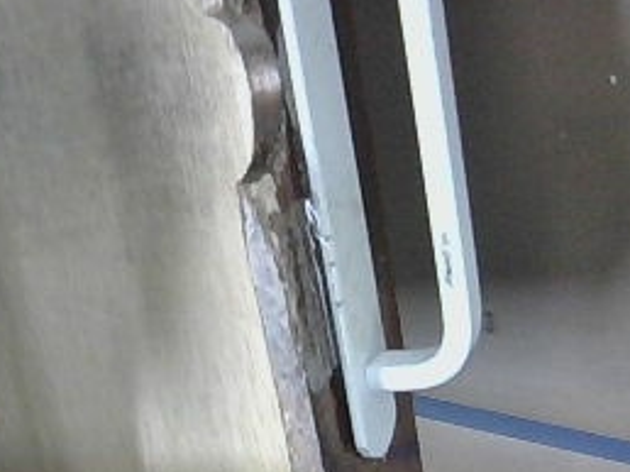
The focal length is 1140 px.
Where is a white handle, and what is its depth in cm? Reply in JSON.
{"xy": [374, 372], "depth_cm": 30.0}
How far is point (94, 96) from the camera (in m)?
0.356
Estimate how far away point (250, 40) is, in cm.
27.0
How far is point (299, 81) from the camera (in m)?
0.273
